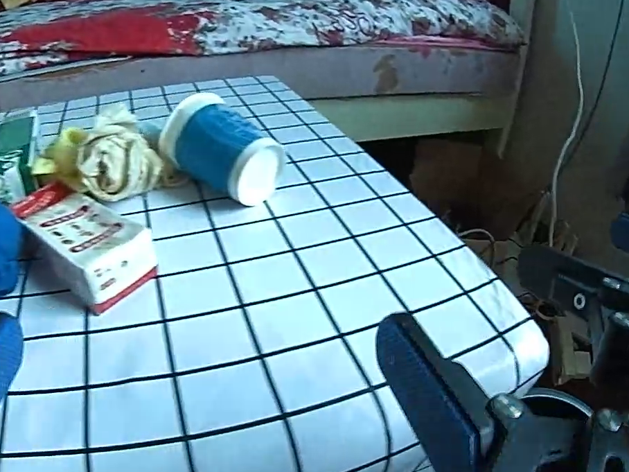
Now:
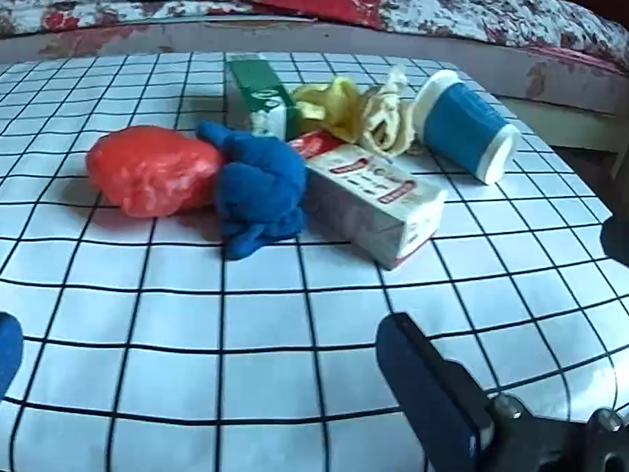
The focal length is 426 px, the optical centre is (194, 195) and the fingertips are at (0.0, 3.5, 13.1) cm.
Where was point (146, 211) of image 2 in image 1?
out of view
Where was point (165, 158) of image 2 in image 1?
out of view
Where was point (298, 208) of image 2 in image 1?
[13, 263]
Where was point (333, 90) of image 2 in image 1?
[61, 141]
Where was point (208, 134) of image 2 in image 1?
out of view
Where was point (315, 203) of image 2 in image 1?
[38, 255]
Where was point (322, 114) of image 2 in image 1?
[52, 167]
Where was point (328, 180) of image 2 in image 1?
[35, 234]
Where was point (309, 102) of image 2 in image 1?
[43, 157]
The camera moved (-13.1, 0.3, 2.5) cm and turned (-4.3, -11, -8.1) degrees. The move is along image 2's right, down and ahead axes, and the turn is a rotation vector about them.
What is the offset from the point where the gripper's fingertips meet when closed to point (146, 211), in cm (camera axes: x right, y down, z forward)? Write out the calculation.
Same point in image 1: out of view, so can't triangulate
Depth by eye ≈ 24.3 cm
Right of the camera = (x - centre x) * depth / focal length = (146 - 194) * 24.3 / 426 = -2.7 cm
Down from the camera = (y - centre y) * depth / focal length = (211 - 195) * 24.3 / 426 = 0.9 cm
Offset = (right, down, depth) - fingertips = (-2.7, 0.9, 24.3) - (0.0, 3.5, 13.1) = (-2.7, -2.6, 11.2) cm
Between the fingers? no
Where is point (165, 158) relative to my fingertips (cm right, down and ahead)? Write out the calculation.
Same point in image 1: out of view, so can't triangulate
Depth by eye ≈ 25.0 cm
Right of the camera = (x - centre x) * depth / focal length = (165 - 194) * 25.0 / 426 = -1.7 cm
Down from the camera = (y - centre y) * depth / focal length = (158 - 195) * 25.0 / 426 = -2.2 cm
Offset = (right, down, depth) - fingertips = (-1.7, -2.2, 25.0) - (0.0, 3.5, 13.1) = (-1.7, -5.7, 11.9) cm
Between the fingers? no
